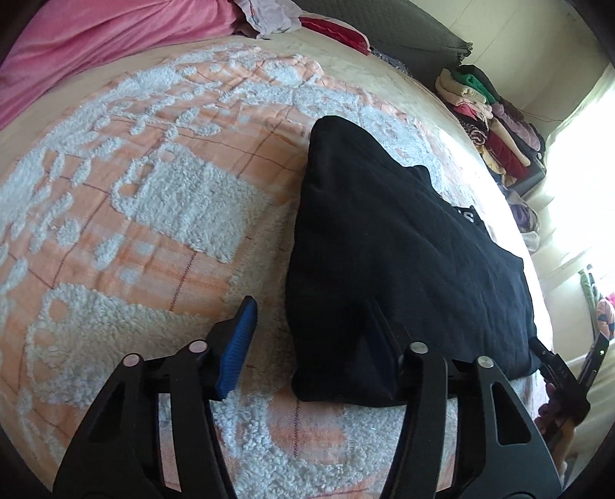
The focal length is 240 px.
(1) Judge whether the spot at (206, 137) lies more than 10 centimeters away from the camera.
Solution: Yes.
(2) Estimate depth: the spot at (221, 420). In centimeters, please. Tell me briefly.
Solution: It's about 8.4 centimeters away.
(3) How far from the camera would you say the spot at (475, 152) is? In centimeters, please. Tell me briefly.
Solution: Looks like 75.4 centimeters.
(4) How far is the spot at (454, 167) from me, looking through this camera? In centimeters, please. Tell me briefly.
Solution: Maybe 44.9 centimeters.
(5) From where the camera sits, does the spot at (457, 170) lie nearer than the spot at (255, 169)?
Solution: No.
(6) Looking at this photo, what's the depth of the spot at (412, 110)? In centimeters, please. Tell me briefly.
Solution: Roughly 56.8 centimeters.
